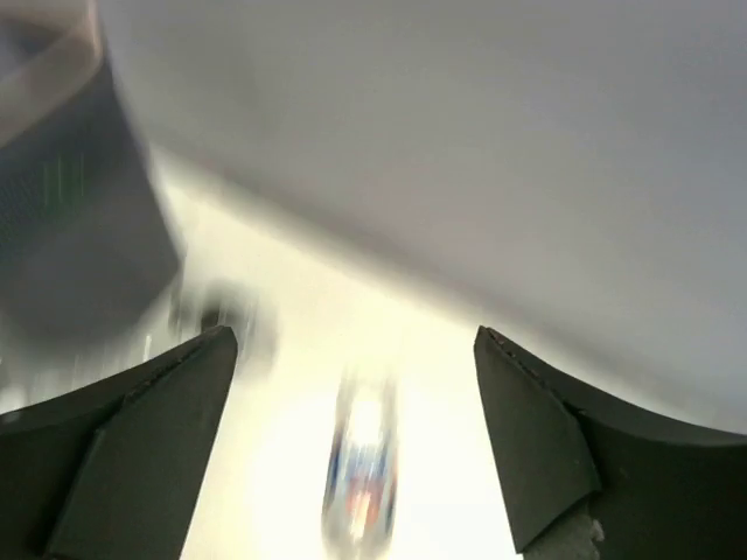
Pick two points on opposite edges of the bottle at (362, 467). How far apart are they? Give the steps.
Actual size: about 7.0 cm
Edge pixels: (330, 464), (397, 472)
Size in the image = sqrt((397 - 330)^2 + (472 - 464)^2) = 67 px
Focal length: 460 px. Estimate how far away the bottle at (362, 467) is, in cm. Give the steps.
Depth = focal length * actual size / size in the image = 460 * 7.0 / 67 = 48.1 cm
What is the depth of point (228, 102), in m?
0.593
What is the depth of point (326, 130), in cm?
53.0
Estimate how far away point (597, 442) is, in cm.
7.2
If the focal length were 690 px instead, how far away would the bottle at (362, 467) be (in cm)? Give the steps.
Depth = focal length * actual size / size in the image = 690 * 7.0 / 67 = 72.1 cm
